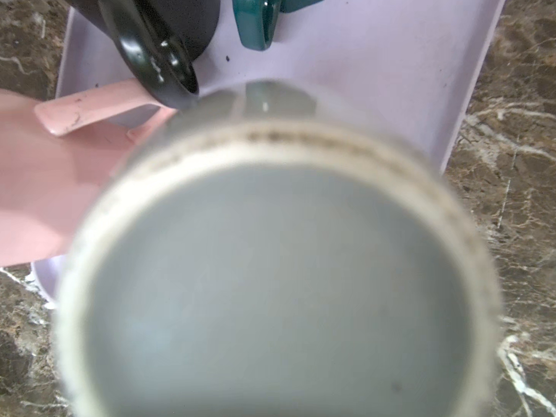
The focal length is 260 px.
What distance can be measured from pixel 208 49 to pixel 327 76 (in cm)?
8.5

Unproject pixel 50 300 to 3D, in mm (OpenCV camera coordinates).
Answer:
(-188, 71, 203)

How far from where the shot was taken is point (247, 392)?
0.064 meters

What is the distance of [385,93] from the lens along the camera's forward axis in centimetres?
17.5

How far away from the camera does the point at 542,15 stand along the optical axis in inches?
6.60

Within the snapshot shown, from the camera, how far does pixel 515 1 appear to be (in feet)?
0.552

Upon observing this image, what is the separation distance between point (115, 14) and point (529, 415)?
335 millimetres

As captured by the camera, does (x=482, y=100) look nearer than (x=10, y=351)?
Yes

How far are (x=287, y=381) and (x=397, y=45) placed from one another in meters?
0.193

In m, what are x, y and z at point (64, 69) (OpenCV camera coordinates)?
(-0.153, -0.093, 0.179)

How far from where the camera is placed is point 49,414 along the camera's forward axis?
220 mm

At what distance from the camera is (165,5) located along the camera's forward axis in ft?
0.429

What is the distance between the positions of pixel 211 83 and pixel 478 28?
174mm

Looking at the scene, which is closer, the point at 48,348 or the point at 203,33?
the point at 203,33

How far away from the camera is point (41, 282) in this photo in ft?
0.645

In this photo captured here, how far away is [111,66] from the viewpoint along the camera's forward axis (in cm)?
18.9

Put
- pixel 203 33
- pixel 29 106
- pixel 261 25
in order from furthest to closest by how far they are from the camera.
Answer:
pixel 203 33 → pixel 261 25 → pixel 29 106

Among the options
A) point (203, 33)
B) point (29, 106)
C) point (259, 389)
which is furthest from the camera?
point (203, 33)

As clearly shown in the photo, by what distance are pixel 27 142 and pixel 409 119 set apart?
204 millimetres

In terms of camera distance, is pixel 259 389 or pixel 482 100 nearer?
pixel 259 389

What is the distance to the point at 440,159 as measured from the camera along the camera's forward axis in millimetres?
169

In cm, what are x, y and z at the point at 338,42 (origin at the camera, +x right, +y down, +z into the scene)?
(4.1, -10.3, 17.5)

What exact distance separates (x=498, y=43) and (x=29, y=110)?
0.260 meters
